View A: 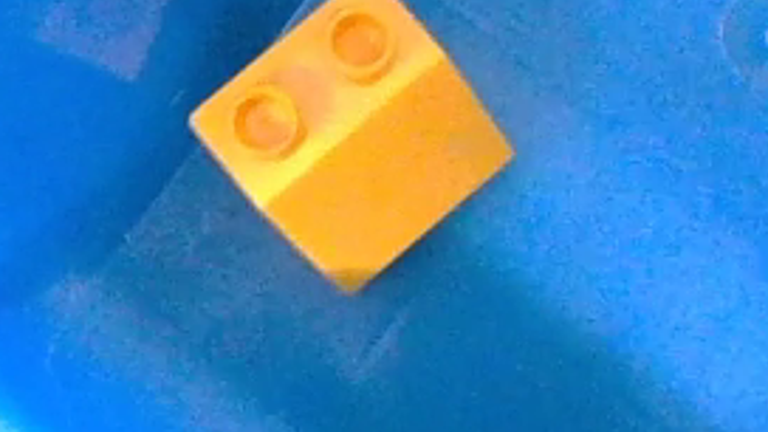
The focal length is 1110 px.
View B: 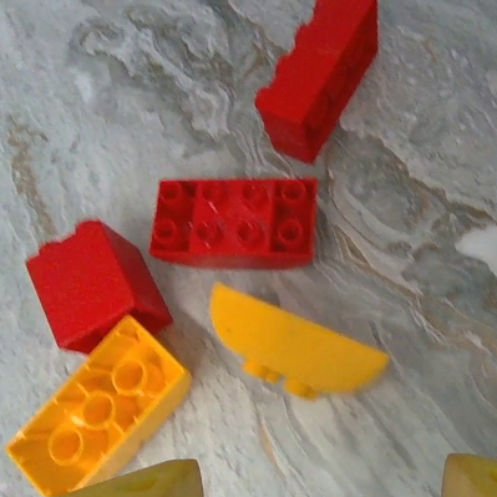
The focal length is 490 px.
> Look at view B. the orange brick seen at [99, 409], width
35 millimeters
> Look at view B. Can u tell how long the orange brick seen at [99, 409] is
64 millimeters
